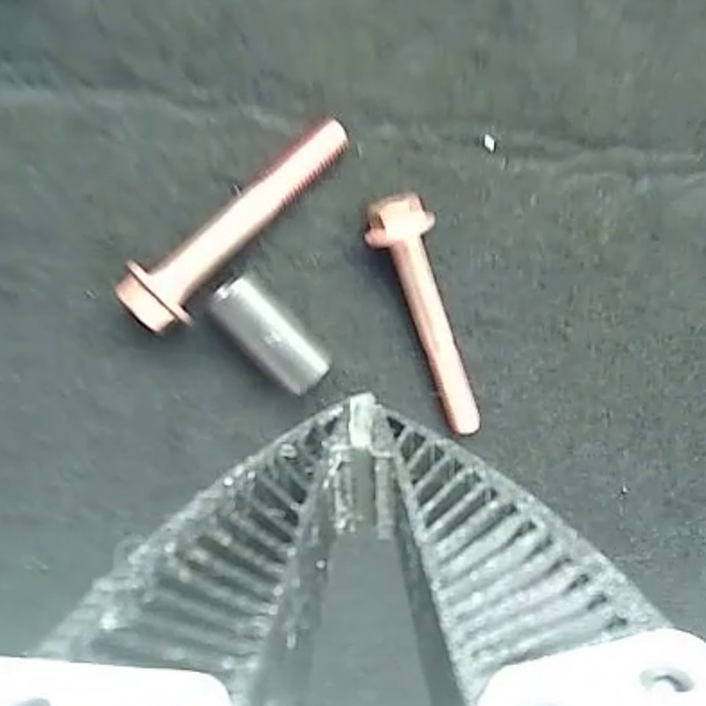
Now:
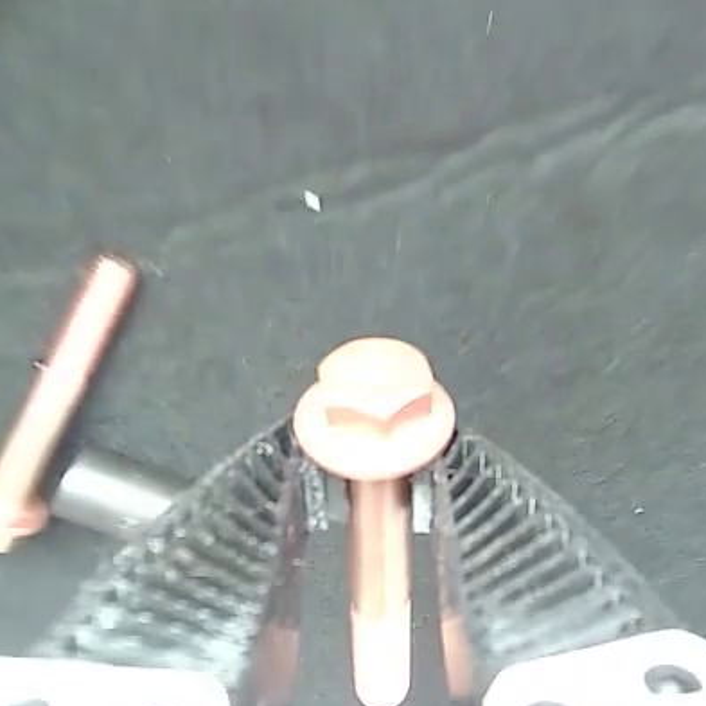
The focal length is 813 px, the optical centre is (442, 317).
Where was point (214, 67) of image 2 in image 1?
[460, 20]
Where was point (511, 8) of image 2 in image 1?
[657, 69]
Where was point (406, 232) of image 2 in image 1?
[539, 196]
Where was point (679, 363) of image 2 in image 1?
[686, 372]
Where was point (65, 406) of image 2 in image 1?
[255, 222]
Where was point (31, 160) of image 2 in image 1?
[303, 26]
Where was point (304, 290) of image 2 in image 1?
[455, 209]
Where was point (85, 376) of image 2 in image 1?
[278, 205]
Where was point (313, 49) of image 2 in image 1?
[528, 38]
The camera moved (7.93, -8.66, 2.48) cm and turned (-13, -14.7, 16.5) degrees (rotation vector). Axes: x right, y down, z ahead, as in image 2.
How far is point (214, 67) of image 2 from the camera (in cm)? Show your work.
In image 1: (460, 20)
Lens distortion: small
Corrected for the turn = (460, 20) rotated by (13, 14.7, -16.5) degrees = (558, -246)
Disparity in x = 558 - 214 = 344 px
Pixels from centre = 558 - 442 = 116 px
Depth = (focal length · move right - pixels from centre · move ahead) / disparity = (813 · 7.93 - 116 · 2.48) / 344 = (6447.09 - 287.68) / 344 = 6159.41 / 344 = 17.9 cm
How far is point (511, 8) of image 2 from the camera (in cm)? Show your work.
In image 1: (657, 69)
Lens distortion: small
Corrected for the turn = (657, 69) rotated by (13, 14.7, -16.5) degrees = (810, -290)
Disparity in x = 810 - 511 = 299 px
Pixels from centre = 810 - 442 = 368 px
Depth = (focal length · move right - pixels from centre · move ahead) / disparity = (813 · 7.93 - 368 · 2.48) / 299 = (6447.09 - 912.64) / 299 = 5534.45 / 299 = 18.5 cm
